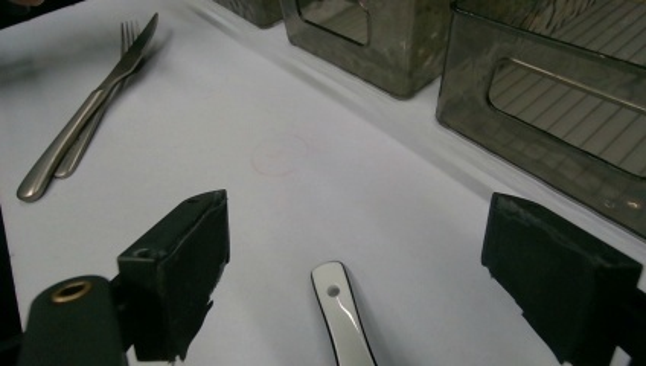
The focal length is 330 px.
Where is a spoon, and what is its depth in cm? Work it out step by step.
Position in the image: (343, 313)
Edges: (327, 321), (357, 311)
Size in pixels = sqrt((357 - 327)^2 + (321 - 311)^2) = 32 px
Physical size ≈ 1.4 cm
Depth = focal length * physical size / size in pixels = 330 * 1.4 / 32 = 14.4 cm
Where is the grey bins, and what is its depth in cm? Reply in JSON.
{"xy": [534, 84], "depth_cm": 23.7}
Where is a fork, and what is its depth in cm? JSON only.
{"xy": [84, 141], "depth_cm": 26.1}
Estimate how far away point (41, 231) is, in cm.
21.3
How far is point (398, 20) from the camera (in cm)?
20.3
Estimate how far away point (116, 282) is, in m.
0.063
